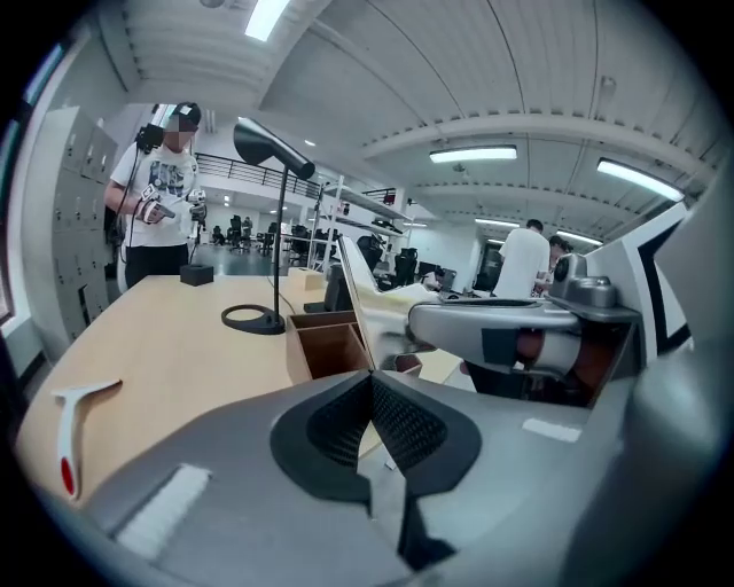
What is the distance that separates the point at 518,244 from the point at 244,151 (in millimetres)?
3269

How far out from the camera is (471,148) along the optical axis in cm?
294.2

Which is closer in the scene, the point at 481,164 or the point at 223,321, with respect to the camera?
the point at 223,321

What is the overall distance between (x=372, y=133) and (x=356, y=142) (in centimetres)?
74.6

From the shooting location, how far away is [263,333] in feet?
2.369

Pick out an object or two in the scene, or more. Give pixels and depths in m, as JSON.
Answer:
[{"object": "container", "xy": [327, 344], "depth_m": 0.522}]

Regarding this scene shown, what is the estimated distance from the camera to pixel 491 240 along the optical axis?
864.8cm

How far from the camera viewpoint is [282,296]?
114.1 cm

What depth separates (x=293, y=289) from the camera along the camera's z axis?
1.322 metres

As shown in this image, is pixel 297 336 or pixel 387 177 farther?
pixel 387 177

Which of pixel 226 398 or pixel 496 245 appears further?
pixel 496 245

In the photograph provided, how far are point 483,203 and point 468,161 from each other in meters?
3.557

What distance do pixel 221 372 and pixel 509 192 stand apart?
832.5 centimetres

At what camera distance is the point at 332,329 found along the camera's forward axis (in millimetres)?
514

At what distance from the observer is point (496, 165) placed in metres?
3.974

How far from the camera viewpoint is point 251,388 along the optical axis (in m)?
0.430

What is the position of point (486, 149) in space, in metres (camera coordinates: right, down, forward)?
(2.574, -3.136, 2.739)

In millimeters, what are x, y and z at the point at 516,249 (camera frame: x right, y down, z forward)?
(2249, -645, 2156)
